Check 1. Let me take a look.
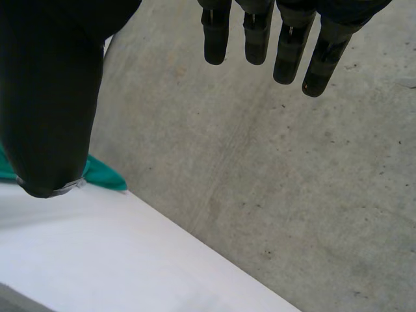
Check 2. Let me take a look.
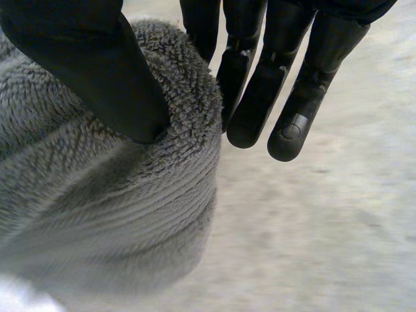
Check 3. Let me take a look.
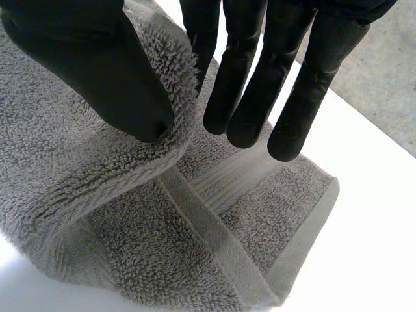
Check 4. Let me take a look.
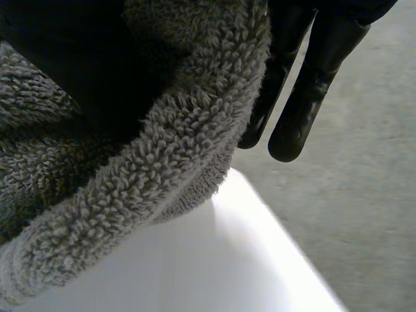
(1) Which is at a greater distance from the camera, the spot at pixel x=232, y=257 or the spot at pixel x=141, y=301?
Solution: the spot at pixel x=232, y=257
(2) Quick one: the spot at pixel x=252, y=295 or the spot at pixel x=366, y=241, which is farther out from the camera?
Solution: the spot at pixel x=366, y=241
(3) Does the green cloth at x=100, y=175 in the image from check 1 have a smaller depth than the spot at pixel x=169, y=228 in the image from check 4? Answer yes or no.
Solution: no
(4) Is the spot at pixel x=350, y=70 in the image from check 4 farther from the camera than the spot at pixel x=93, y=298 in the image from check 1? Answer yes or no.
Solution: yes
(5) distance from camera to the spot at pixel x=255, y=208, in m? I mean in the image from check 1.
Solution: 0.664 m
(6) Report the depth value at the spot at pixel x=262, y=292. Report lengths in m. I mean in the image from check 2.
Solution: 0.457 m
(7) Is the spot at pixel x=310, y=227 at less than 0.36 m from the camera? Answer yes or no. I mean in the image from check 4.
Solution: no
